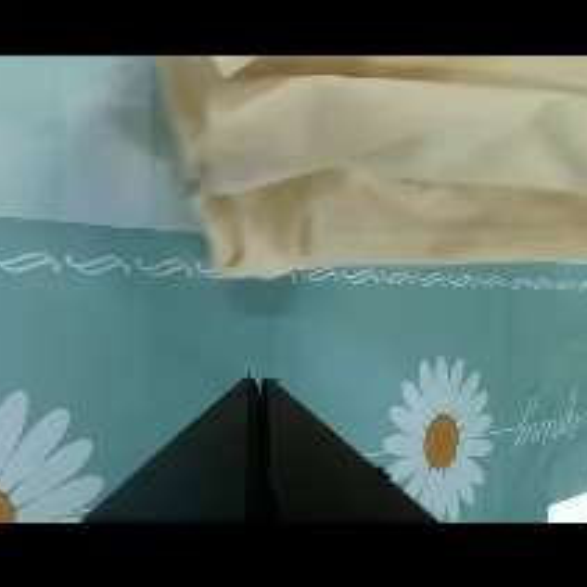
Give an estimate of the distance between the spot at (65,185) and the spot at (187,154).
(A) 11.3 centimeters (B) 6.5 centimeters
B
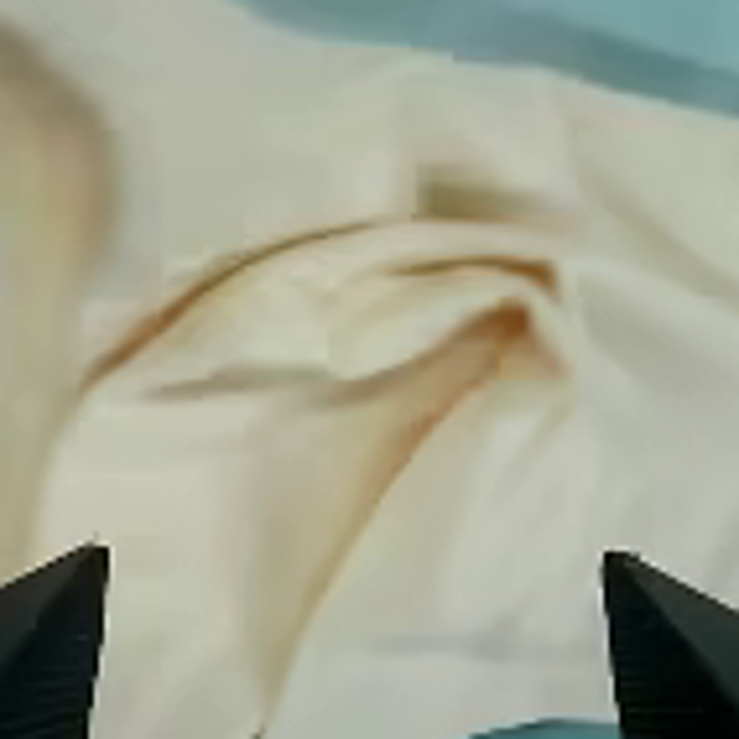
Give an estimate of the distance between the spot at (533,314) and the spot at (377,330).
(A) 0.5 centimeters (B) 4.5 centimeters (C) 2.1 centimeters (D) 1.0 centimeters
B
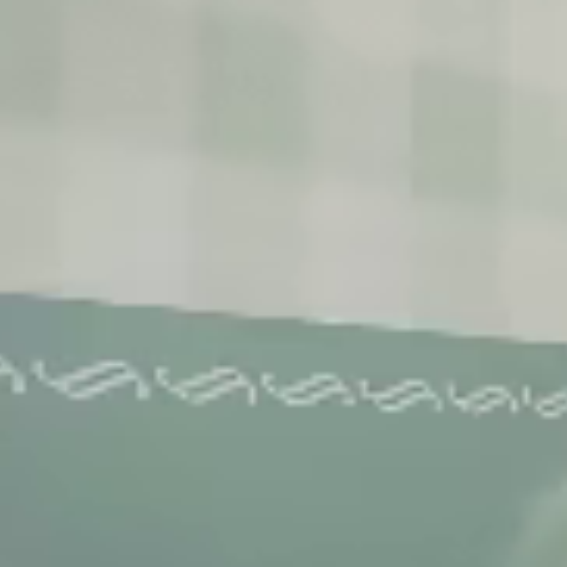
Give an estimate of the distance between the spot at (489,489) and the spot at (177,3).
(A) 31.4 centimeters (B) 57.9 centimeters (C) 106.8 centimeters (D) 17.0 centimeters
D
